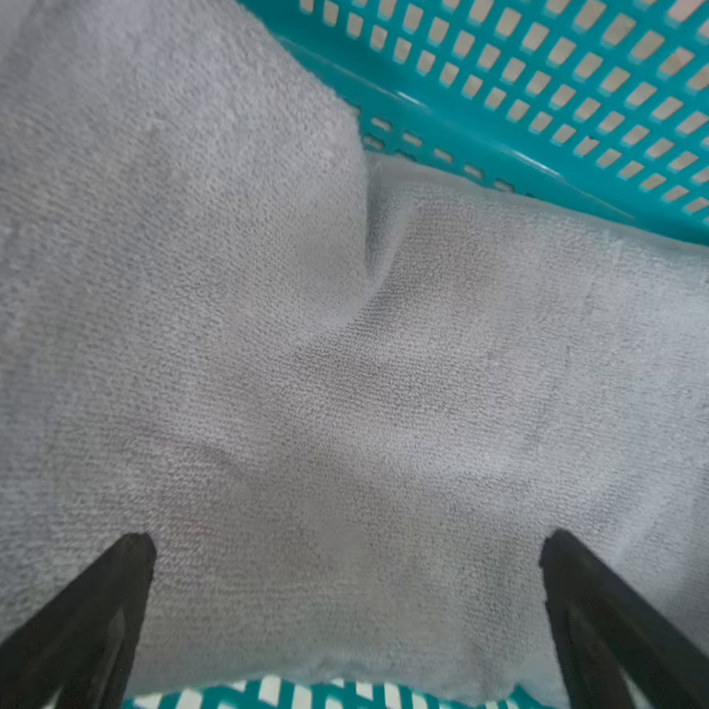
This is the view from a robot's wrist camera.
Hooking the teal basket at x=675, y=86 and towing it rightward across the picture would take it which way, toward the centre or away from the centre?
away from the centre

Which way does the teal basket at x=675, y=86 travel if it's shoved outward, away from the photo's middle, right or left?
right

